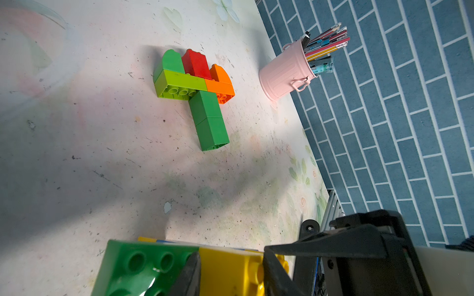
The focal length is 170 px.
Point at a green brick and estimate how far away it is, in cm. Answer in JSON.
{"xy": [211, 131], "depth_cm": 24.0}
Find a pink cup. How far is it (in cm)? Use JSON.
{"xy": [287, 73], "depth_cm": 40.0}
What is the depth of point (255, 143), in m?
0.362
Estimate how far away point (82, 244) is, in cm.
14.6
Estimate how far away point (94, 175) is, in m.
0.162
